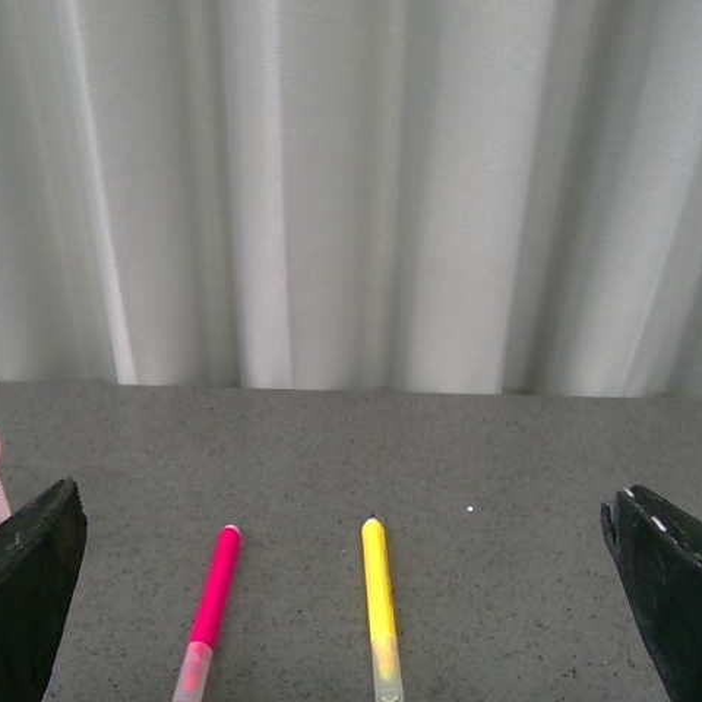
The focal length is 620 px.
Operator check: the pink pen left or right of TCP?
left

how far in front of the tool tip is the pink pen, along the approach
about 0.152 m

